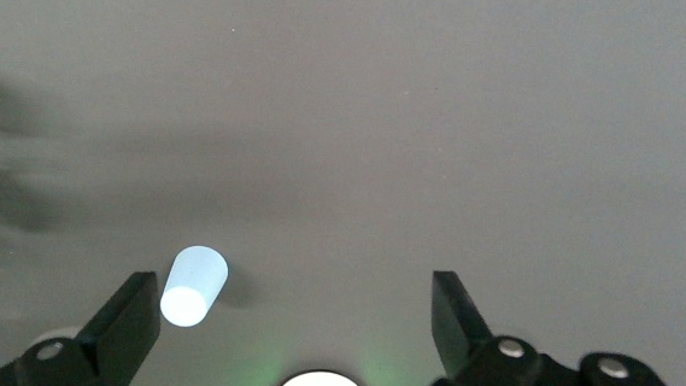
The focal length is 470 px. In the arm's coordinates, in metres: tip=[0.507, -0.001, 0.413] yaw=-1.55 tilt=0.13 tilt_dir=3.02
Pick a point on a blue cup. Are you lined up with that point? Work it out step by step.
Blue cup: pixel (193, 284)
Where the gripper would land: (310, 89)
Error right in the image ≈ -0.145 m
Error up in the image ≈ -0.225 m
Image right, in the arm's axes = (cos(yaw), sin(yaw)) = (cos(-1.55), sin(-1.55)) = (0.021, -1.000)
Image up, in the arm's axes = (-sin(yaw), cos(yaw)) = (1.000, 0.021)
Move = error right × image right + error up × image up = -0.145 × (0.021, -1.000) + (-0.225) × (1.000, 0.021) = (-0.228, 0.140) m
New position = tip + move = (0.507, -0.001) + (-0.228, 0.140) = (0.279, 0.139) m
Distance to move = √((-0.228)² + 0.140²) = 0.268 m
Lined up (within 0.02 m)? 0.268 ≥ 0.02, so no
